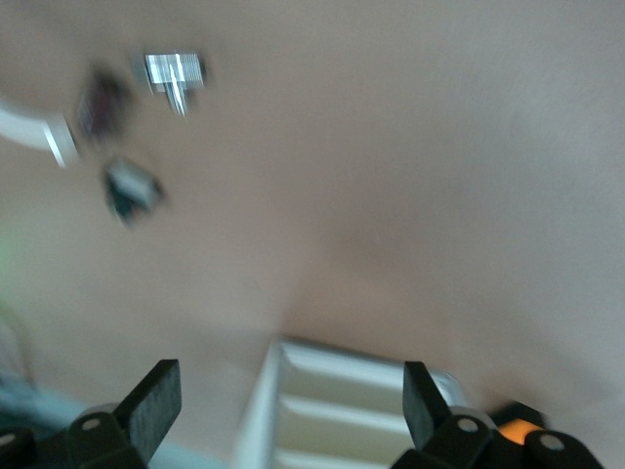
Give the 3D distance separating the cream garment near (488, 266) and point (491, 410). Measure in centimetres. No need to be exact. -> cream garment not found
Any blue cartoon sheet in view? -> no
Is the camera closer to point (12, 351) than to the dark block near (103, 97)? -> no
